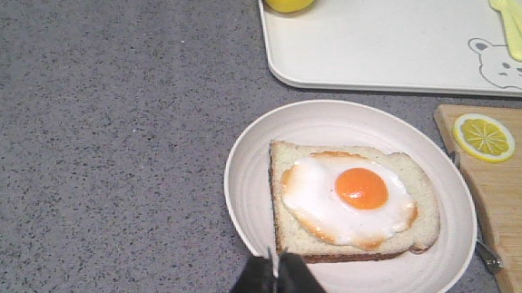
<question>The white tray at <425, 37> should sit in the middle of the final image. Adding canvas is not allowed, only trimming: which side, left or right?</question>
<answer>left</answer>
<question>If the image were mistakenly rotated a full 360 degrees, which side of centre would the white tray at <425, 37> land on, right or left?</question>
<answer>right</answer>
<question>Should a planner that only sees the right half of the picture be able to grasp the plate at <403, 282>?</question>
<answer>yes</answer>
